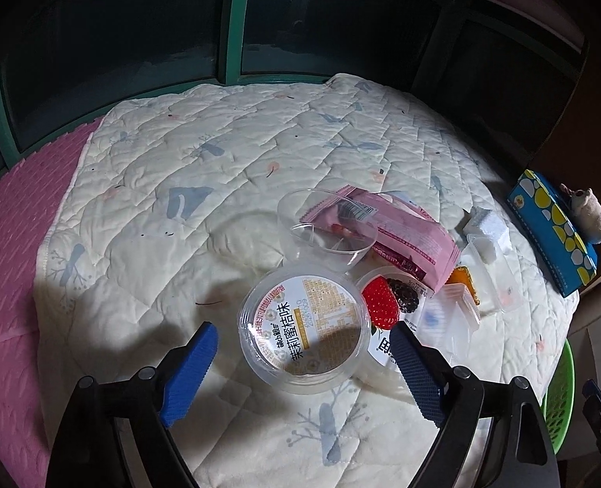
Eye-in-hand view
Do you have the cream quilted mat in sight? yes
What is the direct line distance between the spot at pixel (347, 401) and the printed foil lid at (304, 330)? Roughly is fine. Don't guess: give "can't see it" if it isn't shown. Straight line: 6 centimetres.
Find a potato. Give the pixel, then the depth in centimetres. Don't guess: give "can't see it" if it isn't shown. can't see it
